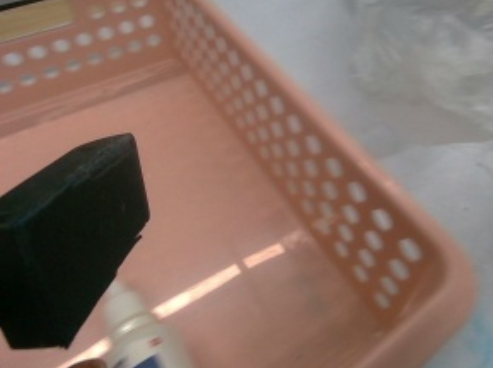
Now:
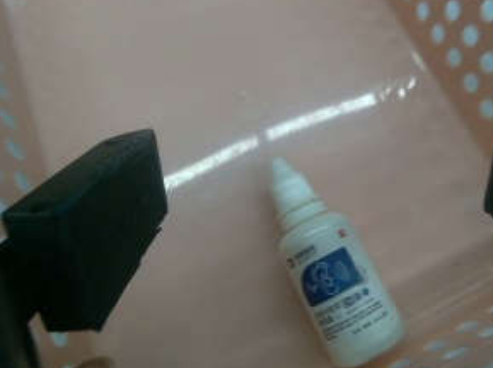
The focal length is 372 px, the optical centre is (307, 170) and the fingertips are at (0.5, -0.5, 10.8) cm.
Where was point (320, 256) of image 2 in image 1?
out of view
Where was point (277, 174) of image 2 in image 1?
[111, 293]
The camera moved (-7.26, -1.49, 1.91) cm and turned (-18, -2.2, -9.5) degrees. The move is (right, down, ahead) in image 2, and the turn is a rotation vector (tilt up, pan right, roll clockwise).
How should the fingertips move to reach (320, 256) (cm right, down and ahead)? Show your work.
Same point in image 1: out of view, so can't triangulate
Depth: about 13.5 cm
Right of the camera = (x - centre x) * depth / focal length = (320 - 307) * 13.5 / 372 = 0.5 cm
Down from the camera = (y - centre y) * depth / focal length = (256 - 170) * 13.5 / 372 = 3.1 cm
Offset = (right, down, depth) - fingertips = (0.5, 3.1, 13.5) - (0.5, -0.5, 10.8) = (0.0, 3.6, 2.7) cm
Between the fingers? no
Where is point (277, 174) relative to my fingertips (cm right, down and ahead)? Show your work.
Same point in image 1: (111, 293)
Lens distortion: small
Corrected for the turn = (111, 293) rotated by (18, 2.2, 9.5) degrees = (129, 141)
Shift in x = 129 - 277 = -148 px
Pixels from centre = 129 - 307 = -178 px
Depth = (focal length * move right - pixels from centre * move ahead) / shift = (372 * (-7.26) - (-178) * 1.91) / (-148) = (-2700.72 - (-339.98)) / (-148) = -2360.74 / (-148) = 16.0 cm
Right of the camera = (x - centre x) * depth / focal length = (277 - 307) * 16.0 / 372 = -1.3 cm
Down from the camera = (y - centre y) * depth / focal length = (174 - 170) * 16.0 / 372 = 0.2 cm
Offset = (right, down, depth) - fingertips = (-1.3, 0.2, 16.0) - (0.5, -0.5, 10.8) = (-1.8, 0.7, 5.2) cm
Between the fingers? no
